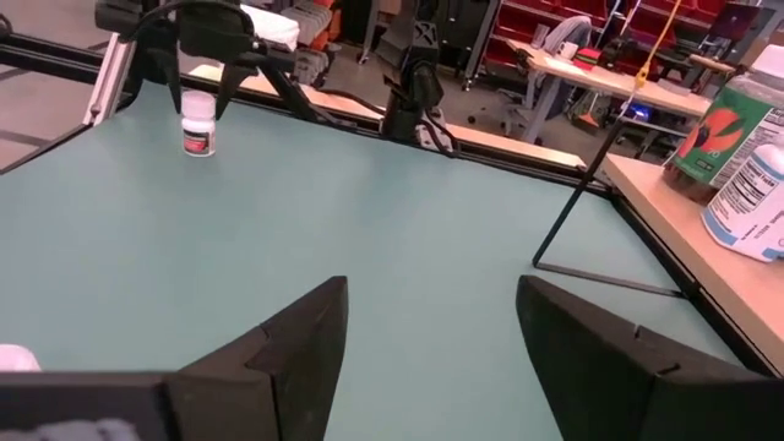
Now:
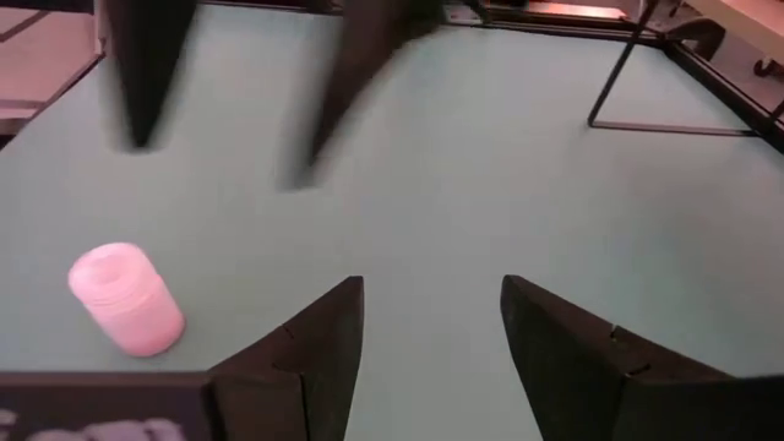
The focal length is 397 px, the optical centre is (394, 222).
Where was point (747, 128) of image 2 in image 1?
[678, 289]
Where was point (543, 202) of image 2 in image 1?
[475, 342]
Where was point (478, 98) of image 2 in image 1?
[433, 224]
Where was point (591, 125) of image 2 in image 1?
[535, 266]
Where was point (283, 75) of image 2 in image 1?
[252, 172]
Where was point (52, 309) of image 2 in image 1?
out of view
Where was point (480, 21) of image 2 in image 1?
[452, 150]
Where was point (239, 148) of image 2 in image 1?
[184, 241]
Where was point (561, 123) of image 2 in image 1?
[507, 260]
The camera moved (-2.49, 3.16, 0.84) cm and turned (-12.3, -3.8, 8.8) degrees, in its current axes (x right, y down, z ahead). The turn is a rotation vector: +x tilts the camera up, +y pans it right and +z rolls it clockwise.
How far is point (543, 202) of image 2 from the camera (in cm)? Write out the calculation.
In image 1: (475, 342)
Lens distortion: small
Corrected for the turn = (475, 342) rotated by (12.3, 3.8, -8.8) degrees = (510, 240)
Shift in y = 240 - 202 = 38 px
Pixels from centre = 240 - 222 = 18 px
Depth = (focal length × move down - pixels from centre × move ahead) / shift = (397 × 3.16 - 18 × 0.84) / 38 = (1254.52 - 15.12) / 38 = 1239.4 / 38 = 32.6 cm
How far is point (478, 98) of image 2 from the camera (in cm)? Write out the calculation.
In image 1: (433, 224)
Lens distortion: small
Corrected for the turn = (433, 224) rotated by (12.3, 3.8, -8.8) degrees = (454, 129)
Shift in y = 129 - 98 = 31 px
Pixels from centre = 129 - 222 = -93 px
Depth = (focal length × move down - pixels from centre × move ahead) / shift = (397 × 3.16 - (-93) × 0.84) / 31 = (1254.52 - (-78.12)) / 31 = 1332.64 / 31 = 43.0 cm
